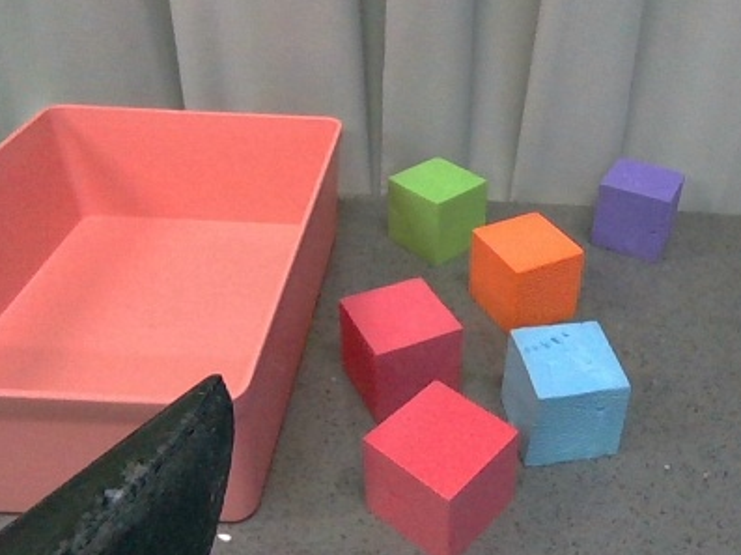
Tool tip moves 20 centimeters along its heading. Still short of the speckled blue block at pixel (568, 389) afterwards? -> yep
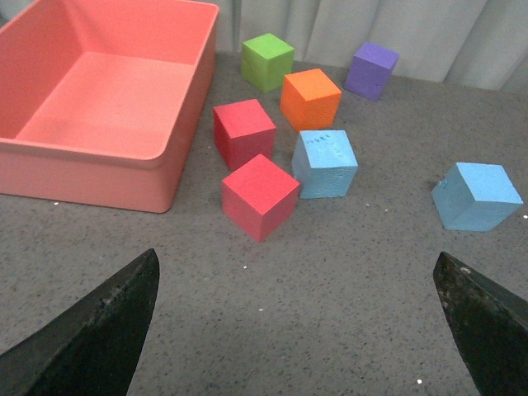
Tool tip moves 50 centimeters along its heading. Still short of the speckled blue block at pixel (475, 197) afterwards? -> nope
